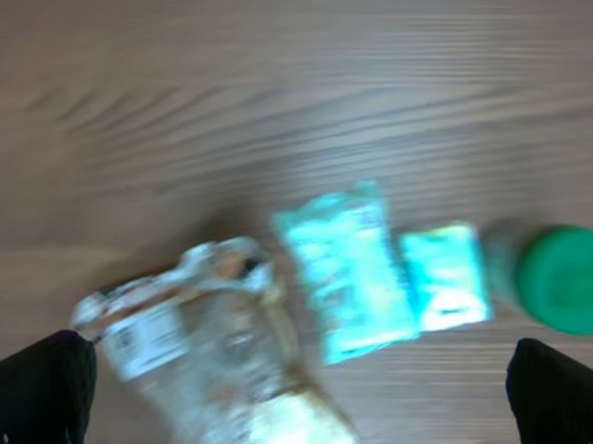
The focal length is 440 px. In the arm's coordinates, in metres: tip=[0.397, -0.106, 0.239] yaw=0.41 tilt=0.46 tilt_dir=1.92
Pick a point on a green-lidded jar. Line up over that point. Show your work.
Green-lidded jar: at (557, 264)
Where the gripper would land: (287, 247)
Offset right in the picture ≈ 0.161 m
Offset up in the picture ≈ 0.000 m
Picture right, in the arm's axes = (cos(yaw), sin(yaw)) = (cos(0.41), sin(0.41)) = (0.917, 0.399)
Picture up, in the arm's axes = (-sin(yaw), cos(yaw)) = (-0.399, 0.917)
Move = offset right × picture right + offset up × picture up = 0.161 × (0.917, 0.399) + 0.000 × (-0.399, 0.917) = (0.148, 0.064) m
New position = tip + move = (0.397, -0.106) + (0.148, 0.064) = (0.545, -0.042) m
Distance to move = √(0.148² + 0.064²) = 0.161 m
Lined up already (within 0.02 m)? 0.161 ≥ 0.02, so no
